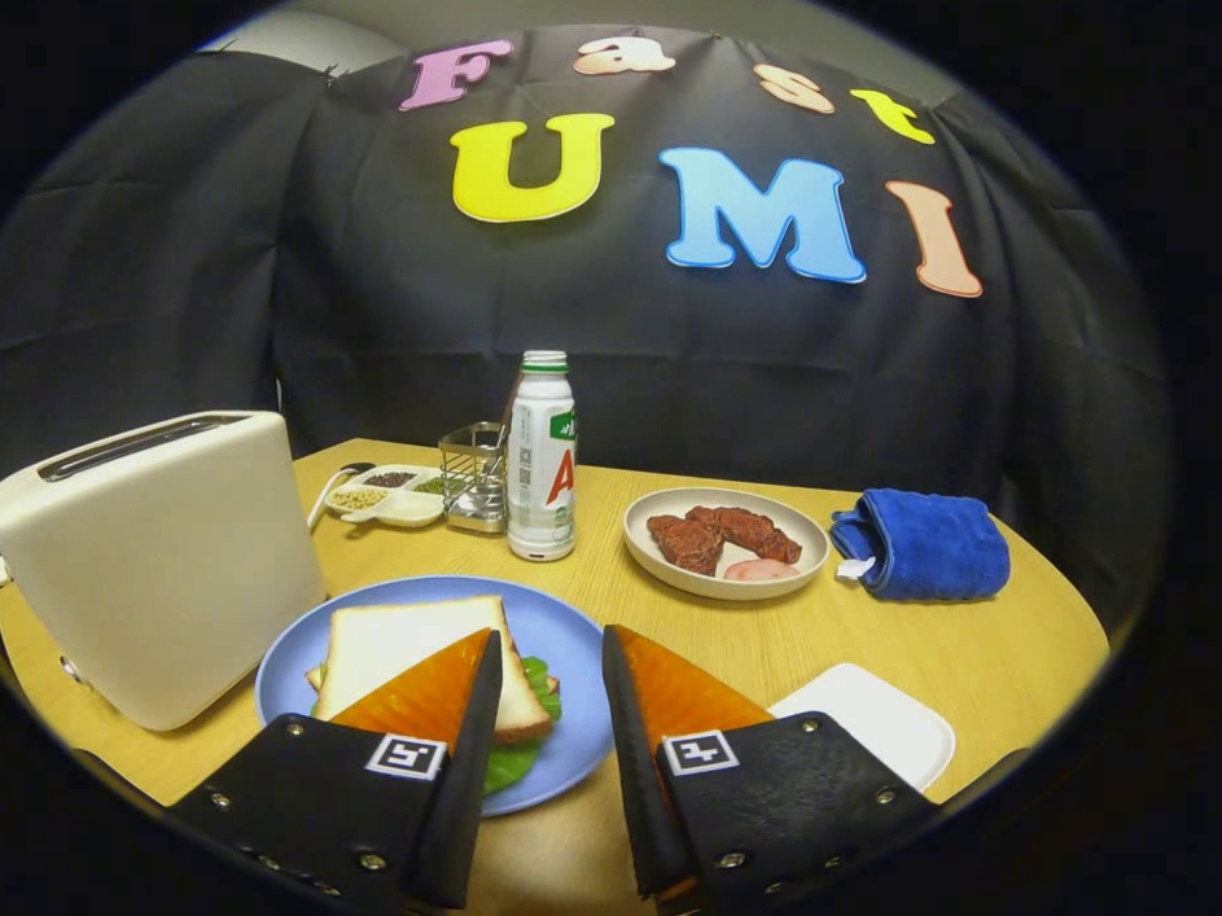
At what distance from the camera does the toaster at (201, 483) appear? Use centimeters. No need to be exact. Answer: 15 cm
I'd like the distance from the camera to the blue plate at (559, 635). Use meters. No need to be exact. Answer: 0.25 m
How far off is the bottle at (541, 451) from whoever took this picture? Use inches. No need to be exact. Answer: 14 in
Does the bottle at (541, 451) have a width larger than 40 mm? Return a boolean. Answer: true
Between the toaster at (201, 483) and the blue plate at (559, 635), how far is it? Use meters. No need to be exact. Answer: 0.24 m
